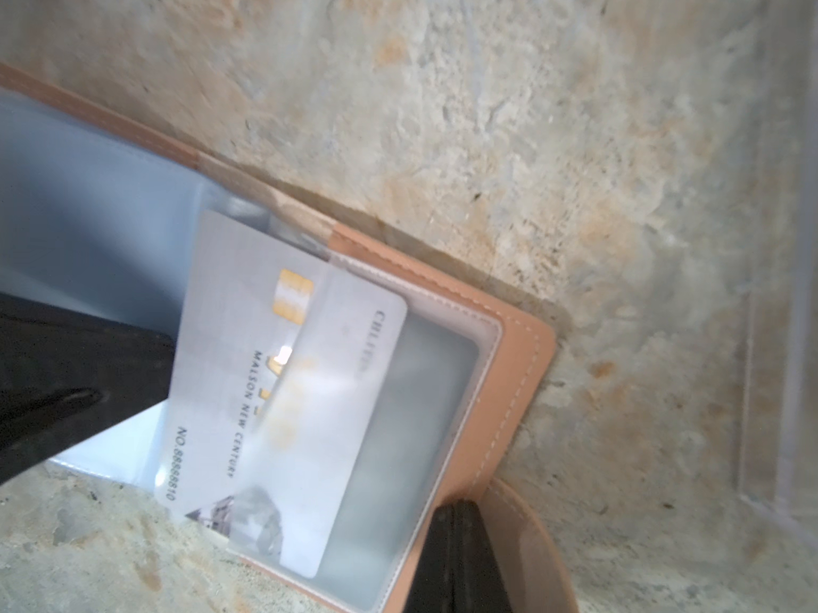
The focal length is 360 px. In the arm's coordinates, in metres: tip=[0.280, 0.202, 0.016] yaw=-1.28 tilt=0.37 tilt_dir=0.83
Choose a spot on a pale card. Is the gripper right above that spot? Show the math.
Pale card: at (272, 392)
Going straight down, the gripper lands at: (464, 502)
Gap right in the image ≈ -0.054 m
Gap up in the image ≈ 0.030 m
Image right, in the arm's axes = (cos(yaw), sin(yaw)) = (cos(-1.28), sin(-1.28)) = (0.287, -0.958)
Image up, in the arm's axes = (-sin(yaw), cos(yaw)) = (0.958, 0.287)
Move = gap right × image right + gap up × image up = -0.054 × (0.287, -0.958) + 0.030 × (0.958, 0.287) = (0.013, 0.060) m
New position = tip + move = (0.280, 0.202) + (0.013, 0.060) = (0.293, 0.262) m
Distance to move = √(0.013² + 0.060²) = 0.061 m
Lined up (within 0.02 m)? 0.061 ≥ 0.02, so no
